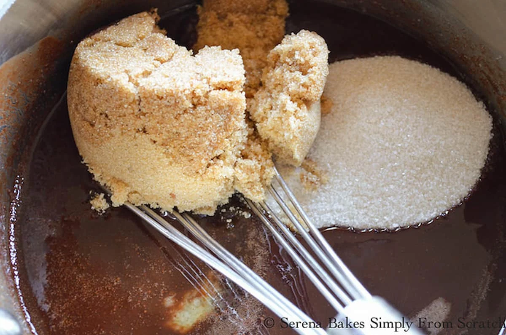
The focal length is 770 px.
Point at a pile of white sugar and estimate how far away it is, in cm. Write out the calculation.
Pixel: (393, 145)
Edge pixels: (303, 207), (470, 93)
Apparent size = √((470 - 303)² + (207 - 93)²) = 202 px
Actual size ≈ 8.0 cm
Distance from the camera = focal length × actual size / apparent size = 770 × 8.0 / 202 = 30.5 cm
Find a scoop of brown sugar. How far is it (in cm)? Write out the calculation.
Pixel: (157, 115)
Edge pixels: (94, 35), (223, 202)
Apparent size = √((223 - 94)² + (202 - 35)²) = 211 px
Actual size ≈ 7.6 cm
Distance from the camera = focal length × actual size / apparent size = 770 × 7.6 / 211 = 27.7 cm
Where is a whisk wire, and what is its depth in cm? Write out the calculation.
Pixel: (320, 244)
Edge pixels: (275, 167), (361, 297)
Apparent size = √((361 - 275)² + (297 - 167)²) = 156 px
Actual size ≈ 5.7 cm
Distance from the camera = focal length × actual size / apparent size = 770 × 5.7 / 156 = 28.1 cm
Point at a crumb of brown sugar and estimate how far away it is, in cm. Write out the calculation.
Pixel: (291, 95)
Edge pixels: (280, 160), (303, 30)
Apparent size = √((303 - 280)² + (160 - 30)²) = 132 px
Actual size ≈ 4.9 cm
Distance from the camera = focal length × actual size / apparent size = 770 × 4.9 / 132 = 28.6 cm
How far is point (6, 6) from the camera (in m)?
0.27
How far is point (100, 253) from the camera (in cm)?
30.1
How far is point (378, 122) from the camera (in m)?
0.30
